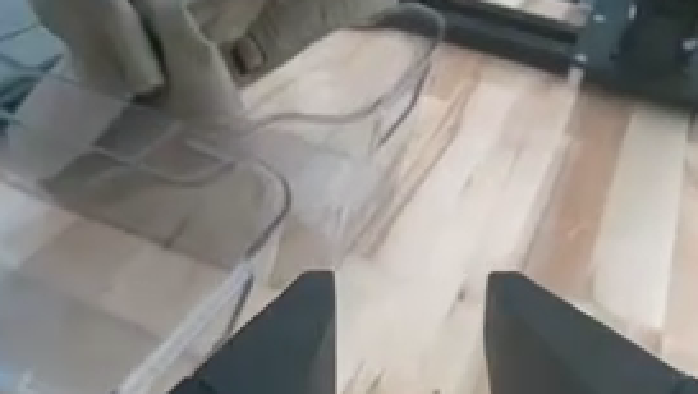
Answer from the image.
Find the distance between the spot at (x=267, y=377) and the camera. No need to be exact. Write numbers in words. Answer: seventy-five millimetres
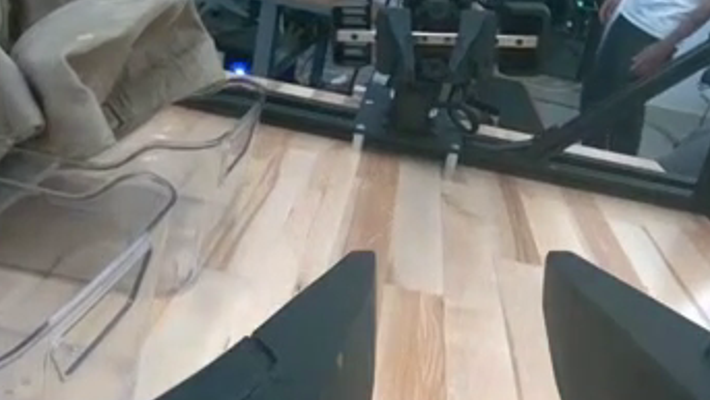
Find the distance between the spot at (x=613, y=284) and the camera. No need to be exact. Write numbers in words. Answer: ninety millimetres
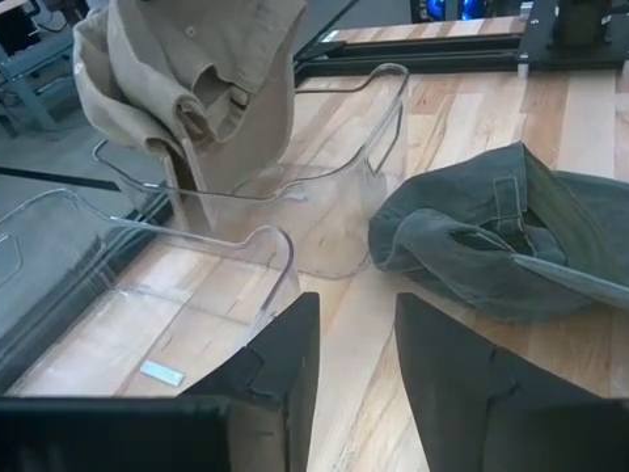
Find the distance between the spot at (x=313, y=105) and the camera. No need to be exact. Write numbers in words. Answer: six hundred one millimetres
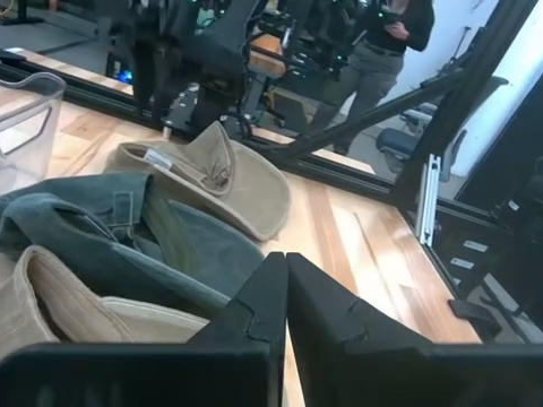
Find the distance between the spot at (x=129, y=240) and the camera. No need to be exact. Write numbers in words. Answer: three hundred two millimetres
